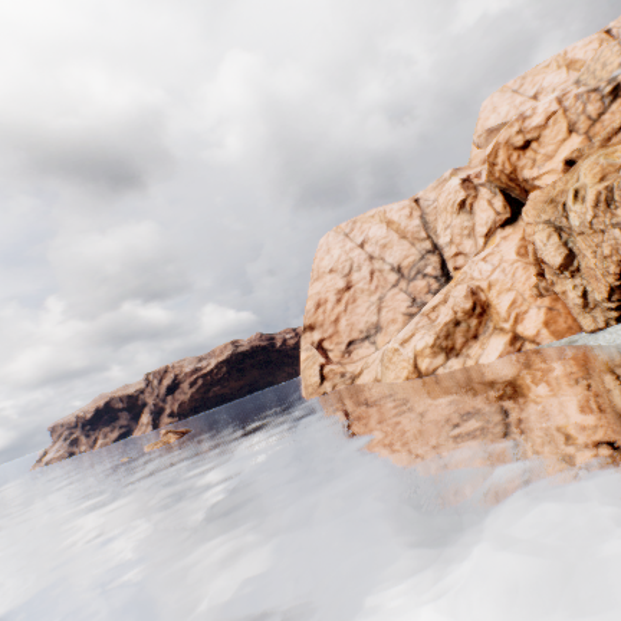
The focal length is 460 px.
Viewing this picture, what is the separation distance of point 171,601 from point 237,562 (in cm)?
288

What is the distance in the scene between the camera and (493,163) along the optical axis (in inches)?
2230

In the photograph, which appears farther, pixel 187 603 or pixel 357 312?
pixel 357 312

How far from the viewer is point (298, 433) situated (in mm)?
45584

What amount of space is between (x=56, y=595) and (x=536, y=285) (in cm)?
4659

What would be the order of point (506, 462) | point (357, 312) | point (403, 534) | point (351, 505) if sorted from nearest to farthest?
point (403, 534) → point (506, 462) → point (351, 505) → point (357, 312)

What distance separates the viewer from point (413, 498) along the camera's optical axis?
20.4m

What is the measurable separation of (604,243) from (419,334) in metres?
23.5

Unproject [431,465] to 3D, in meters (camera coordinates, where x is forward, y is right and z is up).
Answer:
(23.52, 6.30, -7.84)

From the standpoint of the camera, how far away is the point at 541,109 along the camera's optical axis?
53.4 meters

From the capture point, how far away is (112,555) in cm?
2896

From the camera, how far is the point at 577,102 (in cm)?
5026

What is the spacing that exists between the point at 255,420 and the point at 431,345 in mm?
29934

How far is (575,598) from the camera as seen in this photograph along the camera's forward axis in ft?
36.3

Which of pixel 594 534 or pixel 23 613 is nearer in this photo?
pixel 594 534

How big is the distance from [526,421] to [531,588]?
45.5 feet

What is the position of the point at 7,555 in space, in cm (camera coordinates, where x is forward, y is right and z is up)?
(4004, -2457, -1996)

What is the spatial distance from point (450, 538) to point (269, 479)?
18860 mm

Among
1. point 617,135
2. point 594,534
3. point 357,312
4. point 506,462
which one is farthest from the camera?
point 357,312

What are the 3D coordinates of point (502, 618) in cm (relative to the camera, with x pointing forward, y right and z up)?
(1137, 476, -755)

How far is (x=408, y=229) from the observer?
77.3 m

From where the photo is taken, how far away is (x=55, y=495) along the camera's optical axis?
67395mm

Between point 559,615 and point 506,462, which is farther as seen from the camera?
point 506,462
